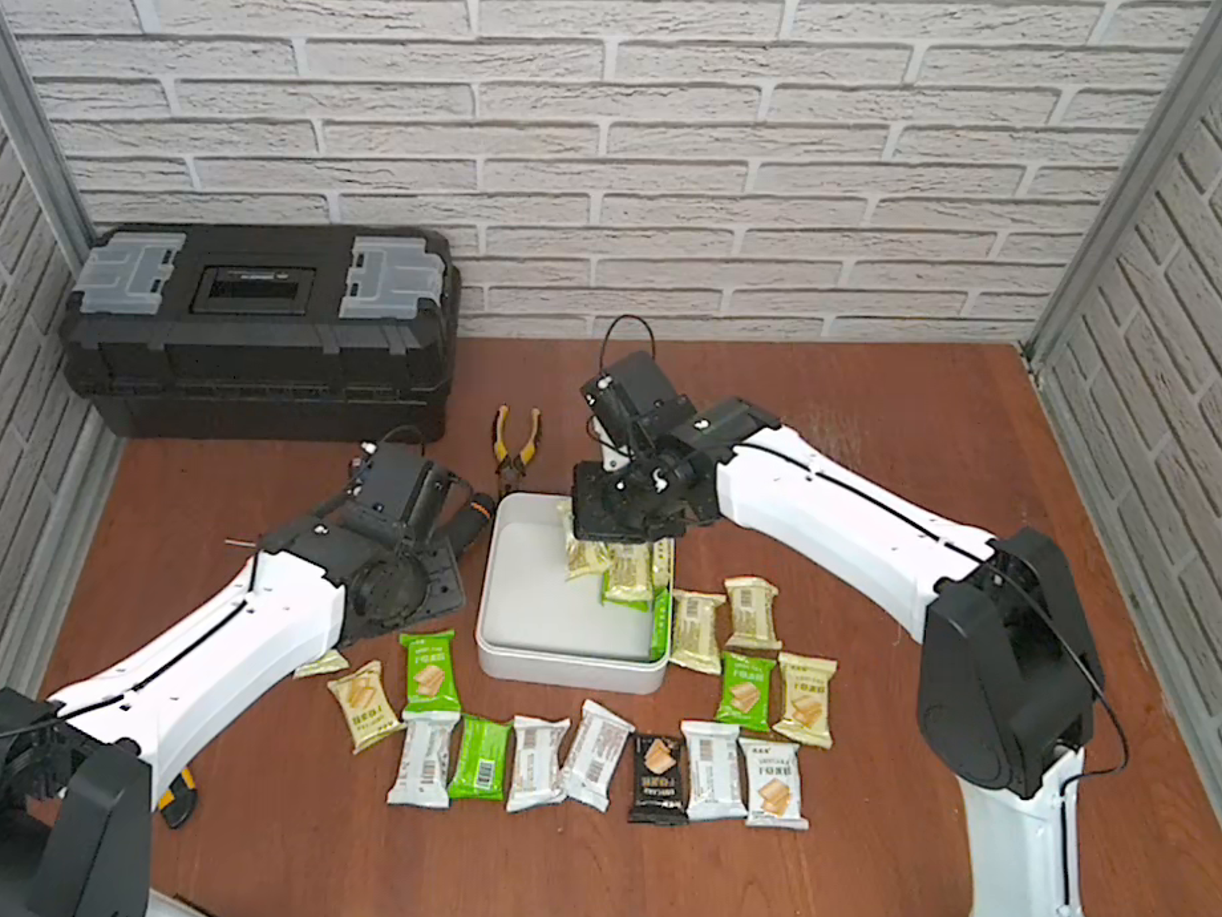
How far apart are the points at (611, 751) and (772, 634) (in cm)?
20.2
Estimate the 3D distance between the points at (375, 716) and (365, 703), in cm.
1.6
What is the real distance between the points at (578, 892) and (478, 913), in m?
0.087
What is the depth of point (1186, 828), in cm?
86.2
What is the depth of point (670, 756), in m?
0.883
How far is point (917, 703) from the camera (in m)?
0.567
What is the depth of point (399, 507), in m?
0.686
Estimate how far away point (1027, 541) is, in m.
0.551
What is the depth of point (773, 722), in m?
0.908
